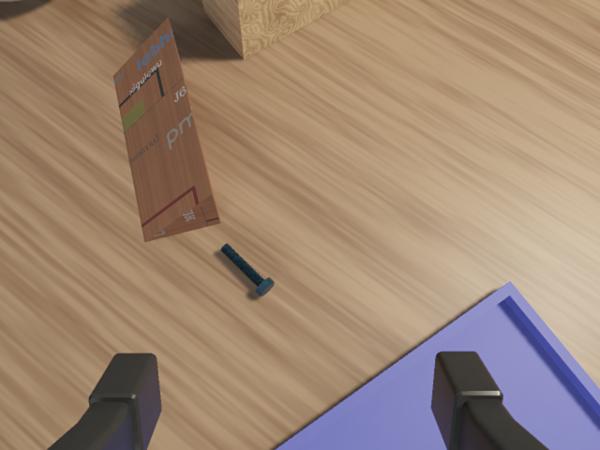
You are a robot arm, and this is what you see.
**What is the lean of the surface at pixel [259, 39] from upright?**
About 0°

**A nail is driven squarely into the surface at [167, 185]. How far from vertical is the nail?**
About 42°

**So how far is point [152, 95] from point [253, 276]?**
About 10.5 cm

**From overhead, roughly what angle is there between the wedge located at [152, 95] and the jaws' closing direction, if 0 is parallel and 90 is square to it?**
About 74°

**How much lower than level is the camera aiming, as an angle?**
About 68°

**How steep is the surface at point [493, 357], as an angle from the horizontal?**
About 0°

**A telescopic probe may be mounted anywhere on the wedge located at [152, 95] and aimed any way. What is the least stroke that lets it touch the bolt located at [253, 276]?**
About 1.3 cm

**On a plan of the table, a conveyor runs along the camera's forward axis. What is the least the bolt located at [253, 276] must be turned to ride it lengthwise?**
About 50°

